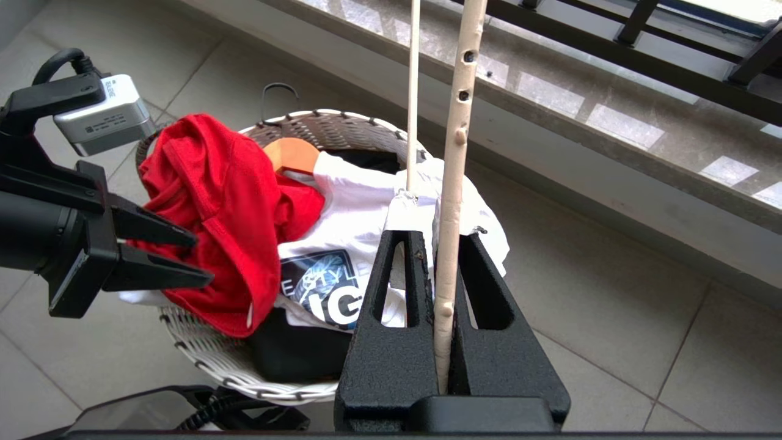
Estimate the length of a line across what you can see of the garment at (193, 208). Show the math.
Physical size ≈ 16.7 cm
Edges: (142, 177), (279, 262)
Apparent size = √((279 − 142)² + (262 − 177)²) = 161 px
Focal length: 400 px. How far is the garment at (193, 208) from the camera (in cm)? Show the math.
Depth = focal length × physical size / apparent size = 400 × 16.7 / 161 = 41.5 cm
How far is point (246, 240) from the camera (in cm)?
40.5
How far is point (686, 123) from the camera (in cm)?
49.1
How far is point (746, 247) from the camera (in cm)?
54.8
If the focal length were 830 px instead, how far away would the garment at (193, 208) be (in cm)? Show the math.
Depth = focal length × physical size / apparent size = 830 × 16.7 / 161 = 86.1 cm
